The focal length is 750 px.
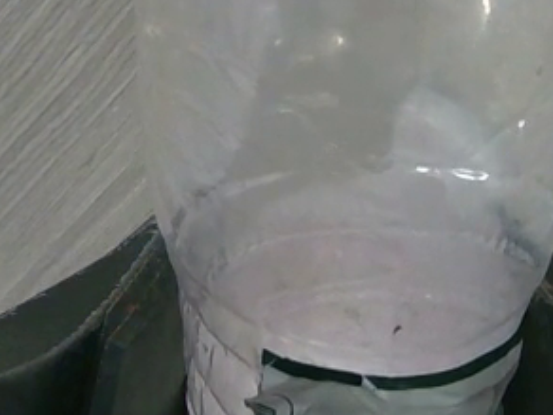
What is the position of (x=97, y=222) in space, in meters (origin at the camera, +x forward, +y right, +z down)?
(0.358, -0.082, 0.006)

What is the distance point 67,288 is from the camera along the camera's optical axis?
0.333 ft

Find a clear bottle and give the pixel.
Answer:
(383, 38)

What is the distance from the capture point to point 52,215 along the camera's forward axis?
36.1 centimetres

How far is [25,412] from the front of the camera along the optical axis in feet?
0.224

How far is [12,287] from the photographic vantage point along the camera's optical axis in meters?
0.372

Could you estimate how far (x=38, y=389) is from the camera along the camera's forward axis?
7.1 centimetres

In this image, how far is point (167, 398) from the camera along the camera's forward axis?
116mm

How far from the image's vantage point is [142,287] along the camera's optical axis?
0.103m

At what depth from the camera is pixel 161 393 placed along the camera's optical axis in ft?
0.372

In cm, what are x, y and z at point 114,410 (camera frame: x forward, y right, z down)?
(9.2, -1.8, 2.3)
